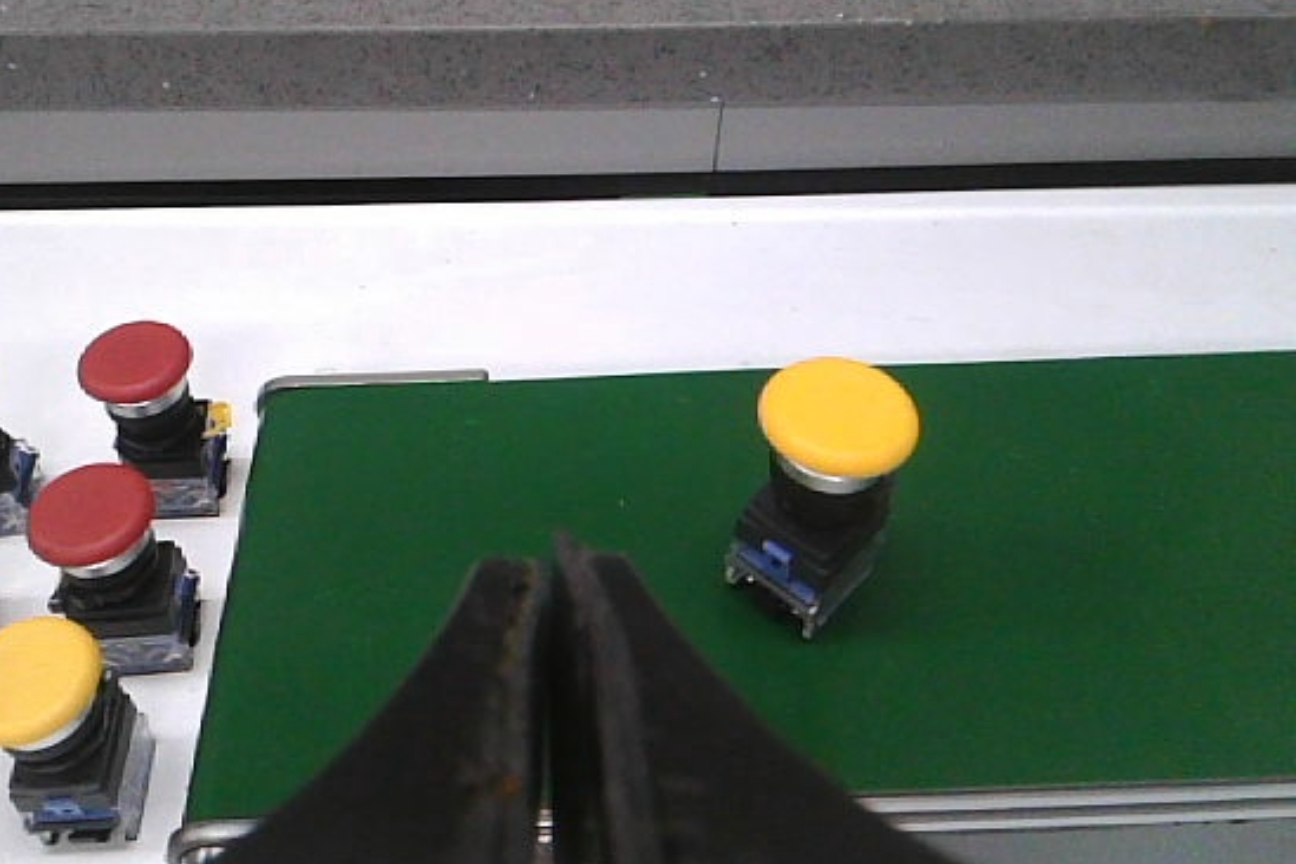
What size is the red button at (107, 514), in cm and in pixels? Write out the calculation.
True size: about 3.7 cm
Endpoints: (29, 514), (154, 514)
Size in pixels = 154 - 29 = 125 px
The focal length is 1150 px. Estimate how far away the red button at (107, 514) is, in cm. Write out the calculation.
Depth = focal length * true size / size in pixels = 1150 * 3.7 / 125 = 34.0 cm
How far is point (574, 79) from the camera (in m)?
0.525
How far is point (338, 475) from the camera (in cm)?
36.8
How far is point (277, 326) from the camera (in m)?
0.514
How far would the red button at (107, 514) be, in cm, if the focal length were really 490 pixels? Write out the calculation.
Depth = focal length * true size / size in pixels = 490 * 3.7 / 125 = 14.5 cm
